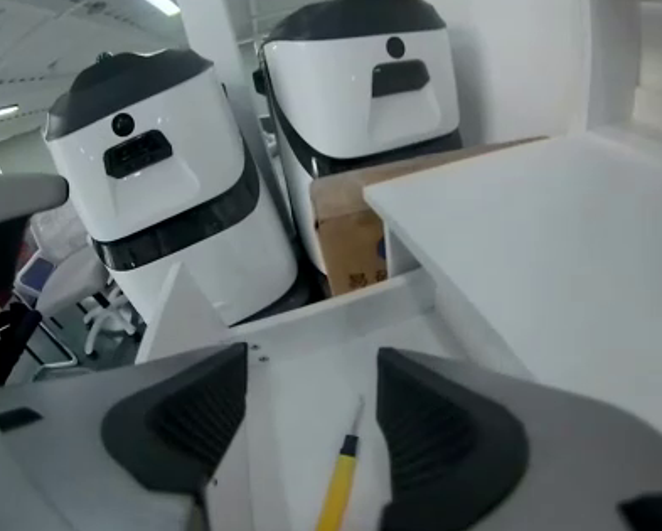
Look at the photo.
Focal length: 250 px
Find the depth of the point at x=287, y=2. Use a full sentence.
The point at x=287, y=2 is at a depth of 295.4 centimetres.
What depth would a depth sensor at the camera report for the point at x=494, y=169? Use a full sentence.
From the lens, the point at x=494, y=169 is about 23.4 centimetres away.
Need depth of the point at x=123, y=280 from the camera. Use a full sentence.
By my estimate, the point at x=123, y=280 is 59.8 centimetres from the camera.
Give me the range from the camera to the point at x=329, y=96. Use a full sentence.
The point at x=329, y=96 is at a depth of 49.9 centimetres.
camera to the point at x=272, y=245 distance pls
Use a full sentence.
From where the picture was taken, the point at x=272, y=245 is about 77.8 centimetres away.
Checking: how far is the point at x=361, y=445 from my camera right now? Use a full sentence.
The distance from the camera to the point at x=361, y=445 is 25.6 centimetres.
